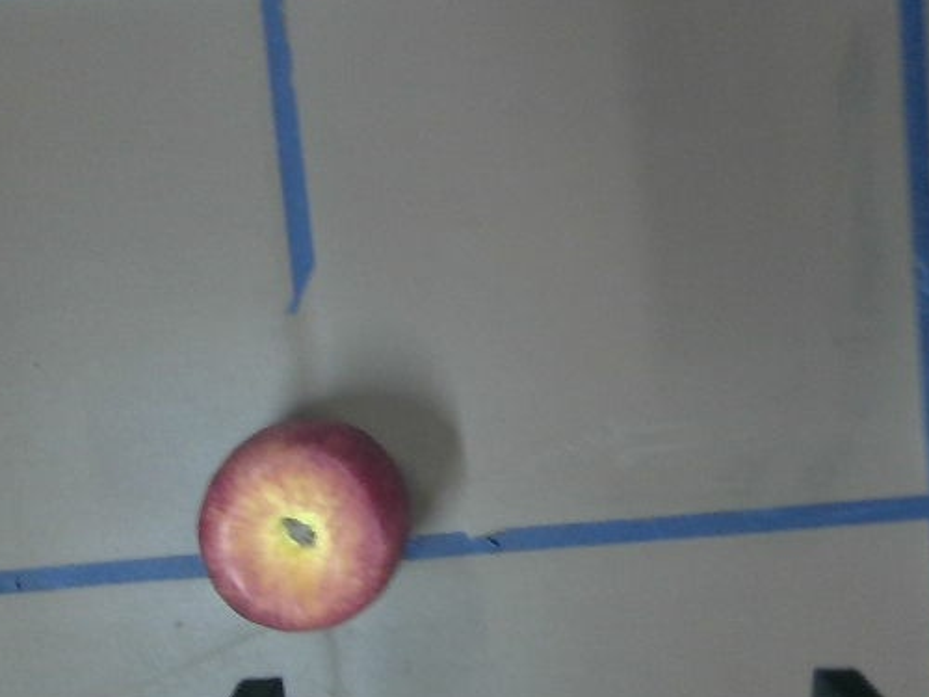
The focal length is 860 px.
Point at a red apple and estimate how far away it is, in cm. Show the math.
Location: (303, 519)
Edges: (303, 420), (303, 629)
Apparent size = 629 - 420 = 209 px
Real size ≈ 7.1 cm
Distance = focal length * real size / apparent size = 860 * 7.1 / 209 = 29.2 cm
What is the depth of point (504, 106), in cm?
33.1
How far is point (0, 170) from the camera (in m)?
0.343
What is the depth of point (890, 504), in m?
0.342
